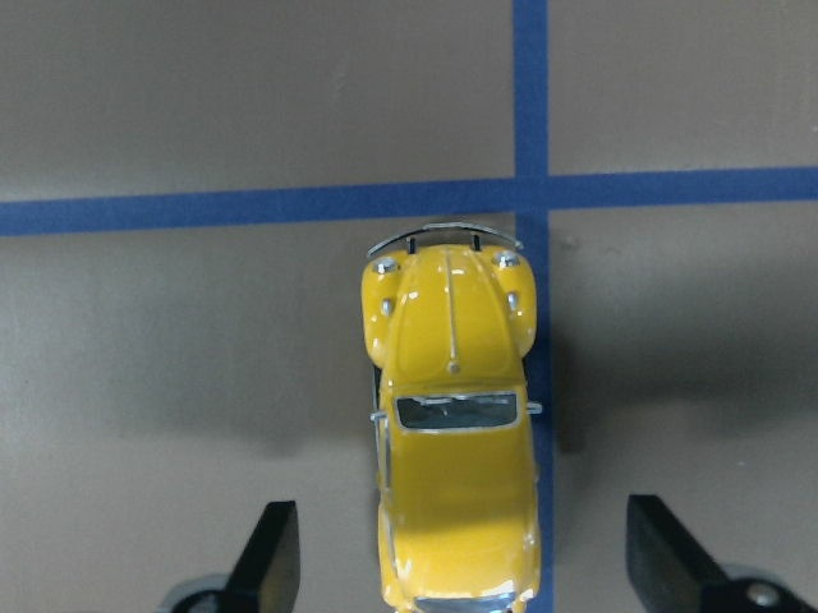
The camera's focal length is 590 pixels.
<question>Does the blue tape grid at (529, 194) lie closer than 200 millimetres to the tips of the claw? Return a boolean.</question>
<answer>True</answer>
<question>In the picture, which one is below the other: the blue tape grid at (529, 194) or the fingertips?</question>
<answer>In the picture, the fingertips are below the blue tape grid at (529, 194).</answer>
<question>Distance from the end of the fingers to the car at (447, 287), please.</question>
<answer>6 centimetres in a straight line.</answer>
